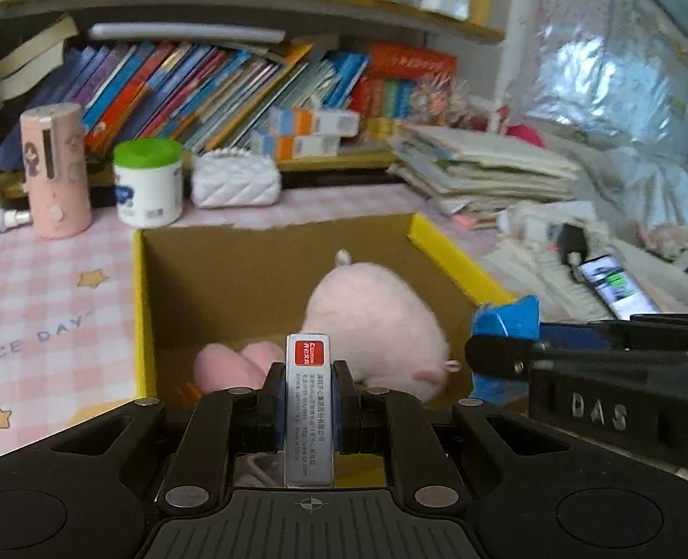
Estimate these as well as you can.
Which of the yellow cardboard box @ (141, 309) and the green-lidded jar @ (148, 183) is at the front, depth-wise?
yellow cardboard box

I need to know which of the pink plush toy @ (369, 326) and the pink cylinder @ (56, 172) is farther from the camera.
pink cylinder

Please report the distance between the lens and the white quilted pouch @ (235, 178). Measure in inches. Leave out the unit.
22.6

